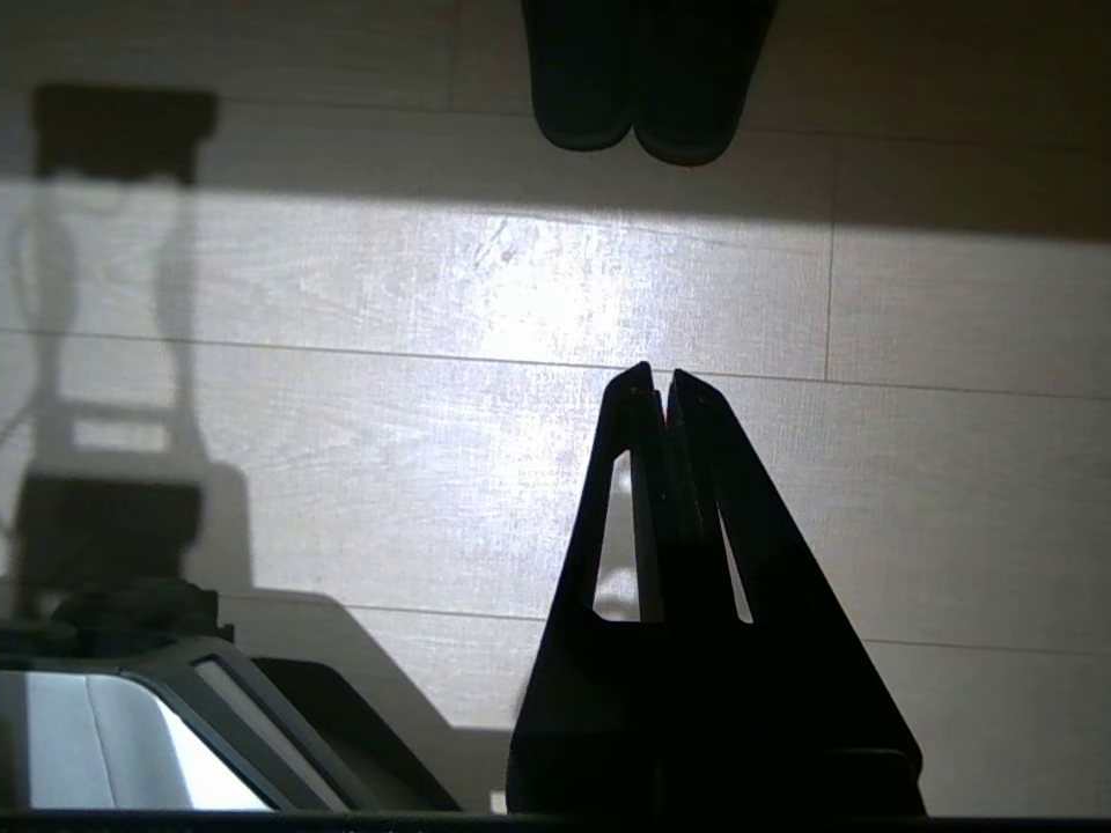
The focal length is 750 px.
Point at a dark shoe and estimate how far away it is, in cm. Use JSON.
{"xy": [691, 36], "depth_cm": 56.1}
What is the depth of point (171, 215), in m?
0.582
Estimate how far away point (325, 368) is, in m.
0.577
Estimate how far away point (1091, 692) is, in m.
0.568
